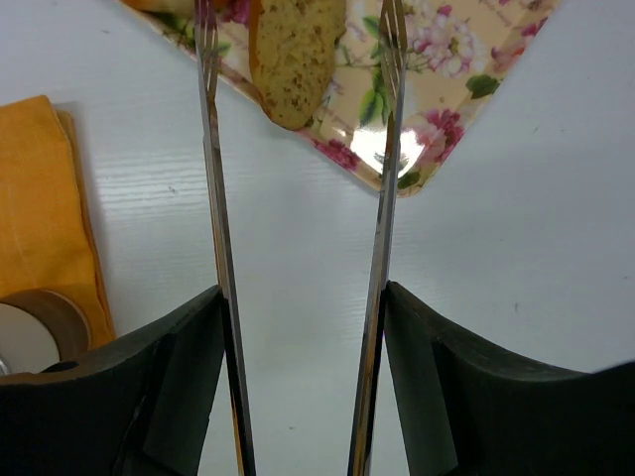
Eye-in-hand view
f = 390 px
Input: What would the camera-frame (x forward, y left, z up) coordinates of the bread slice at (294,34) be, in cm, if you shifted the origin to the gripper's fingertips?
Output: (6.6, 0.9, 13.3)
